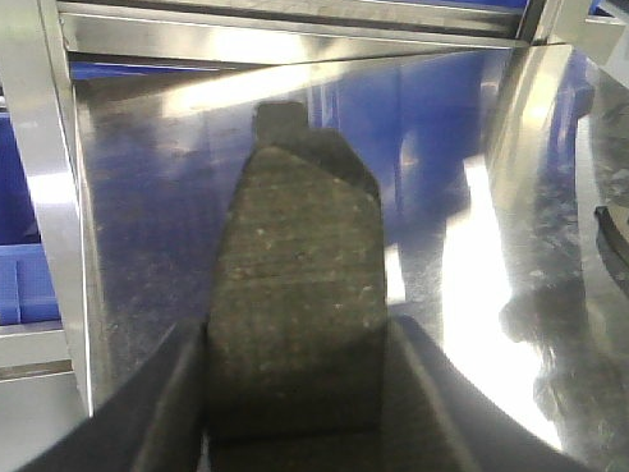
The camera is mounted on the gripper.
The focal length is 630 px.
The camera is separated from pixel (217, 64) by 678 millimetres.
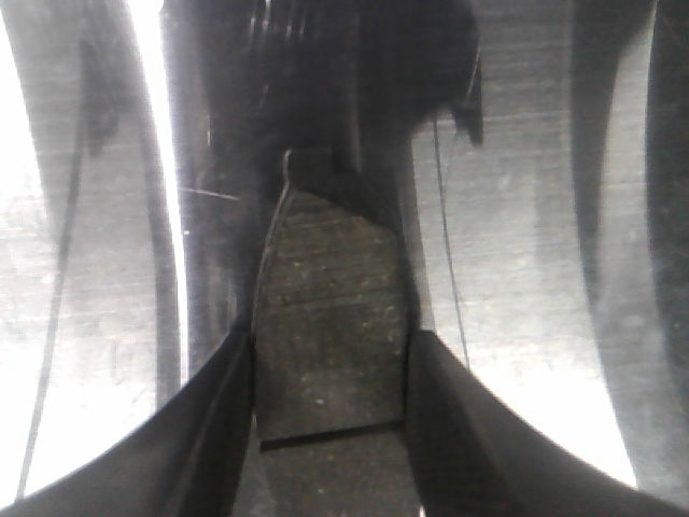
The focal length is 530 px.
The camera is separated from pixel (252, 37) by 113 millimetres.
